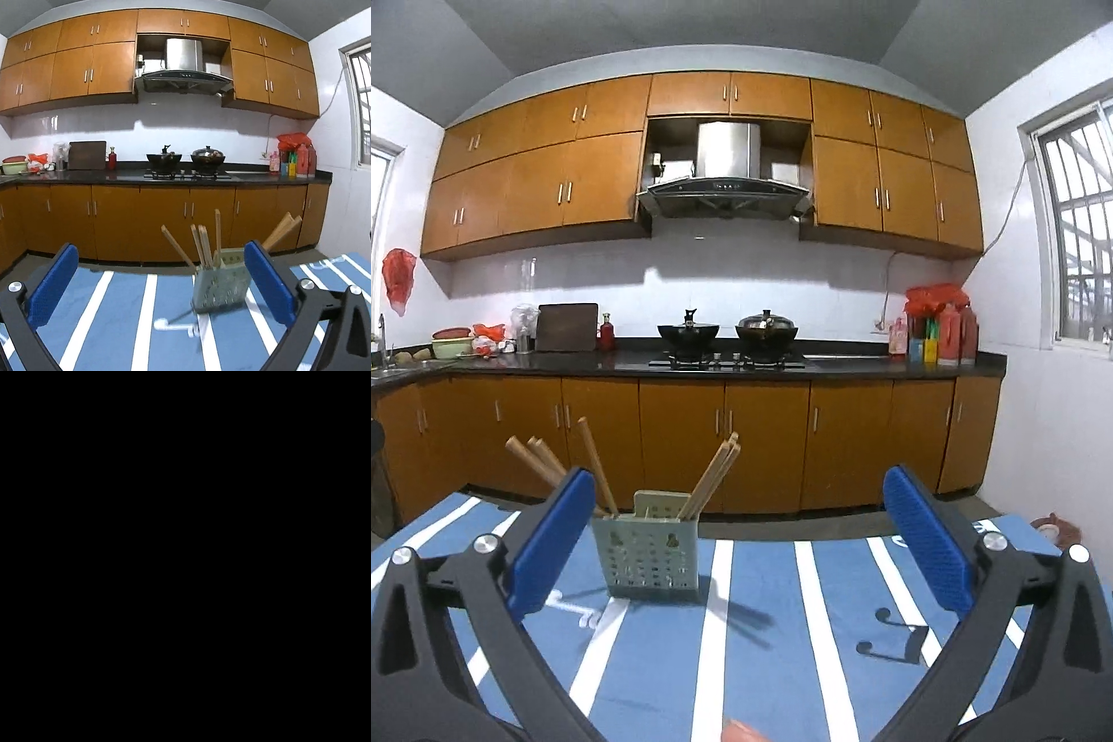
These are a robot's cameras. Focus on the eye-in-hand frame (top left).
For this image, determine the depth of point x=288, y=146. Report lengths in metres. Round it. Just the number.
2.0

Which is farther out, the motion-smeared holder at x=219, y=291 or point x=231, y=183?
point x=231, y=183

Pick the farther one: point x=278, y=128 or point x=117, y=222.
point x=278, y=128

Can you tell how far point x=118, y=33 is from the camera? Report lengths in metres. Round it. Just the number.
1.4

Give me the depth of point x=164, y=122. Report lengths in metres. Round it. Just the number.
1.9

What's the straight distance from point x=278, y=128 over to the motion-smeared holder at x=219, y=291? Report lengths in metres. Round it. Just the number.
2.2

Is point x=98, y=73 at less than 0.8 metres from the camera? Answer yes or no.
No

